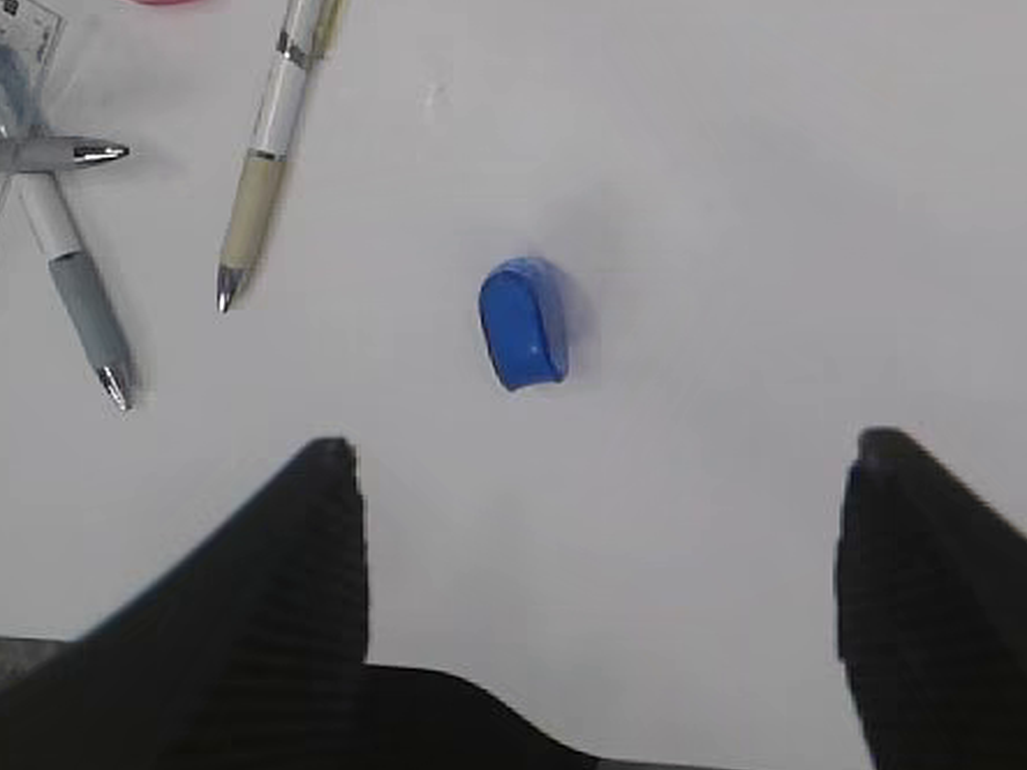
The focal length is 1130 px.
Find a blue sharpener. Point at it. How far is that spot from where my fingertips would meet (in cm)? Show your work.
Where the fingertips would meet: pixel (595, 467), depth ≈ 12.1 cm
Blue sharpener: pixel (523, 324), depth ≈ 33.6 cm
Ahead = object depth - fingertip depth = 33.6 - 12.1 = 21.5 cm
Right of the fingertips ≈ -2.3 cm
Down from the fingertips ≈ 0.3 cm
Total distance = sqrt(ahead^2 + right^2 + down^2) = sqrt(21.5^2 + (-2.3)^2 + 0.3^2) = 21.6 cm
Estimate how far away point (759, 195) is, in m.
0.359
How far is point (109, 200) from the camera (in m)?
0.393
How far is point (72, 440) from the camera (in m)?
0.396
